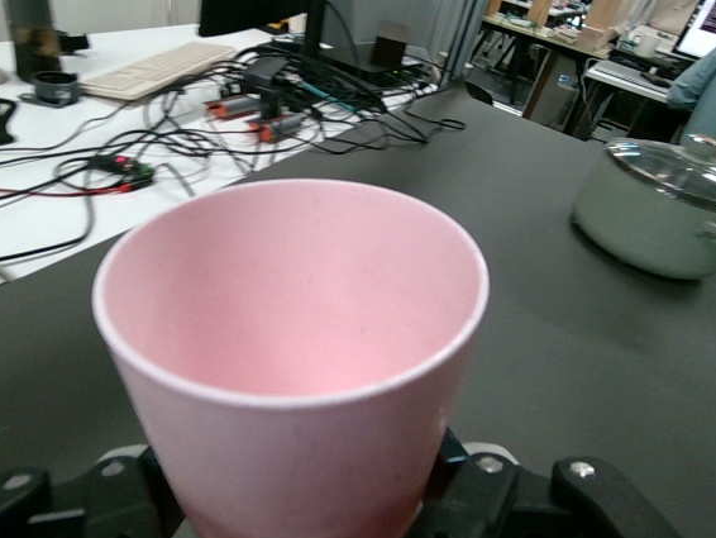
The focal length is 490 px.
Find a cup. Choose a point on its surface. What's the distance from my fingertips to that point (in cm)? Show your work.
Where the fingertips would meet: at (313, 433), depth ≈ 16.4 cm
Cup: at (291, 344), depth ≈ 15.2 cm
Forward = object depth - fingertip depth = 15.2 - 16.4 = -1.2 cm
Right of the fingertips ≈ -0.6 cm
Down from the fingertips ≈ -3.2 cm
Total distance = √(forward² + right² + down²) = √((-1.2)² + (-0.6)² + (-3.2)²) = 3.5 cm
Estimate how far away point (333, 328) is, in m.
0.149
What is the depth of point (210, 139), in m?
0.835
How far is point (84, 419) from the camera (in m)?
0.394
